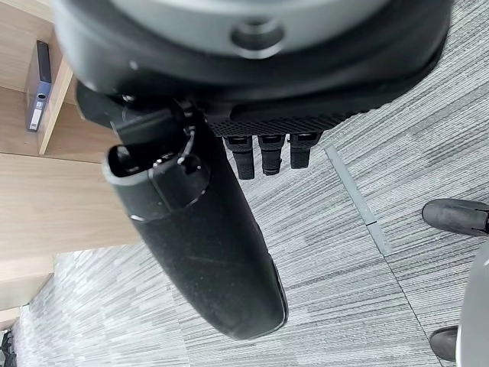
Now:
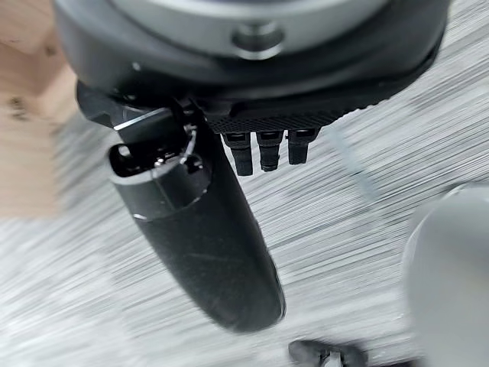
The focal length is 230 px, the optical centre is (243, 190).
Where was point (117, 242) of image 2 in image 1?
hidden
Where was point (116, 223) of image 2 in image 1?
hidden
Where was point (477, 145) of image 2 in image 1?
out of view
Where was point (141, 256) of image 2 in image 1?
hidden
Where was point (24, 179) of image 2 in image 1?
[114, 217]
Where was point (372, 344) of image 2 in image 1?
out of view
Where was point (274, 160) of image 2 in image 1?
on the gripper
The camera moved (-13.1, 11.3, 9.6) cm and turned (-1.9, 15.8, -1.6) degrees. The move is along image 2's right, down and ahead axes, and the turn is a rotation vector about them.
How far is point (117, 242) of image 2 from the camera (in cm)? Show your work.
In image 1: hidden, so can't triangulate
Depth by eye ≈ 88.0 cm
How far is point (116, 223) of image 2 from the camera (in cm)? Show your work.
In image 1: hidden, so can't triangulate
Depth by eye ≈ 88.4 cm
